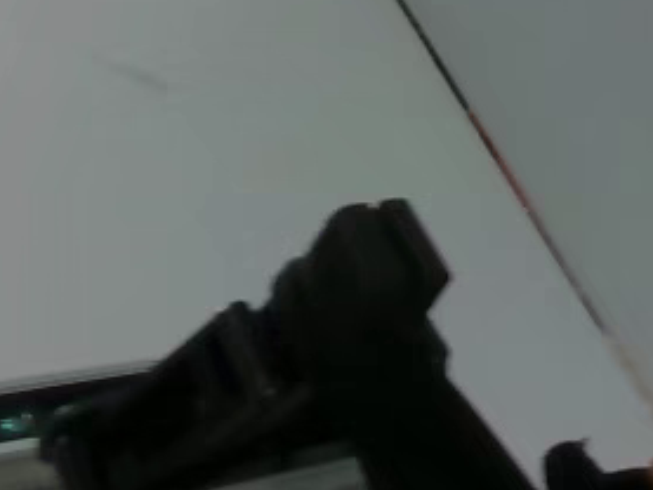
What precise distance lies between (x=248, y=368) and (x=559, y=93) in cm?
61.1

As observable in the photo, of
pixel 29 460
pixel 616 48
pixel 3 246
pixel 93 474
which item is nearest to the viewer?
pixel 93 474

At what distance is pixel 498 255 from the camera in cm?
92.3

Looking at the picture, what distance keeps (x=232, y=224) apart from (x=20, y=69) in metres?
0.16

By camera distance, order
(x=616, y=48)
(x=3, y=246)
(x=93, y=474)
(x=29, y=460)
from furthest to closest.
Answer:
(x=3, y=246), (x=616, y=48), (x=29, y=460), (x=93, y=474)

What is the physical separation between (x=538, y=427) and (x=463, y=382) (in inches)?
2.32

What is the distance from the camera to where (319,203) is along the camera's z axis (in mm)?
895

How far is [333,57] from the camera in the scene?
0.90 meters

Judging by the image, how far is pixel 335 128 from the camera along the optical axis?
902mm

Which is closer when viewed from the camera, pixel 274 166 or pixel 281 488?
pixel 281 488

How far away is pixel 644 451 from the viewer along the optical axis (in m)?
0.94

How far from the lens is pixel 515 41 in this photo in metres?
0.83

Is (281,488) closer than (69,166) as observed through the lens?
Yes

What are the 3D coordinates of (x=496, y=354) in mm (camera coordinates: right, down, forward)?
(109, 71, 918)

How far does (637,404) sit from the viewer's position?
935 mm

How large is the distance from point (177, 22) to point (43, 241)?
15.7 centimetres

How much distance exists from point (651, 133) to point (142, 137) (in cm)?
30.9

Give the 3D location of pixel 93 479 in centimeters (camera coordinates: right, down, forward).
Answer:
(-3.9, 3.9, 24.5)

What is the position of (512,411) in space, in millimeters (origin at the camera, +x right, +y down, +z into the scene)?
(120, 107, 918)

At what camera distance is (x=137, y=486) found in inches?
9.65

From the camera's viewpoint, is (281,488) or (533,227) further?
(533,227)

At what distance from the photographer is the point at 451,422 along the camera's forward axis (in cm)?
21.2
